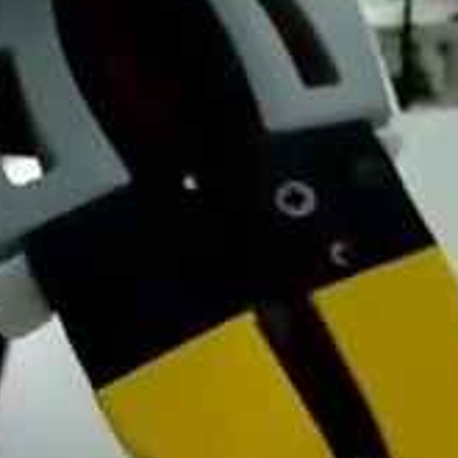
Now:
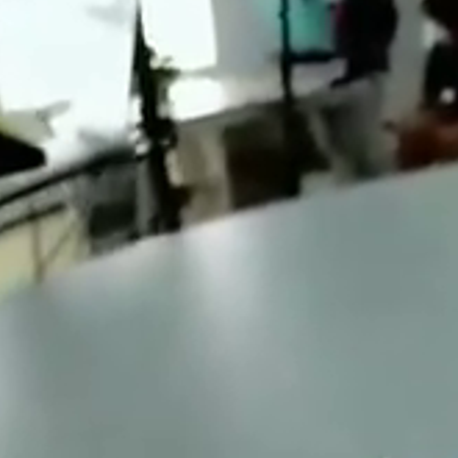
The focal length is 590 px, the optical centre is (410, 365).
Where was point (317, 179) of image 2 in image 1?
[428, 106]
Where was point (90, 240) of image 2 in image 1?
hidden
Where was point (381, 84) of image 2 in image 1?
out of view
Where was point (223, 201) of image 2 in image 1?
hidden
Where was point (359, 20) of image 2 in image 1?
out of view
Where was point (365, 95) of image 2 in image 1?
out of view
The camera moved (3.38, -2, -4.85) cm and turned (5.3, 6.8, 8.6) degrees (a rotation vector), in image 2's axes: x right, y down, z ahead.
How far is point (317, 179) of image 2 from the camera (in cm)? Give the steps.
In image 1: (428, 106)
Lens distortion: too large to triangulate
Depth ≈ 230.5 cm
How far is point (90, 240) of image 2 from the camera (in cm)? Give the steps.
In image 1: hidden, so can't triangulate
Depth ≈ 196.8 cm
